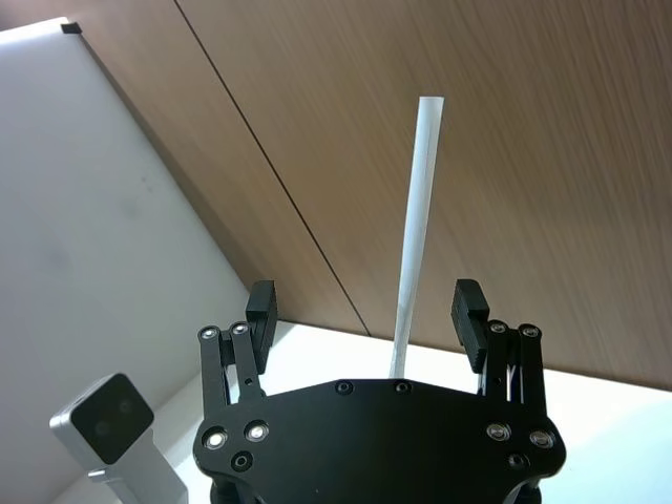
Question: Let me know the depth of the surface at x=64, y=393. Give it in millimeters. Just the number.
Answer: 714

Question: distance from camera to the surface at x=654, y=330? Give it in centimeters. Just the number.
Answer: 31.6

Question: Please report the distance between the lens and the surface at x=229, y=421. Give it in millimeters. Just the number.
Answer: 118

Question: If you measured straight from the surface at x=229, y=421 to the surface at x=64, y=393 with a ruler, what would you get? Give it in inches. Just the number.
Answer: 30.4

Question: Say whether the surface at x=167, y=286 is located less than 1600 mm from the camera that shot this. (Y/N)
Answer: Y

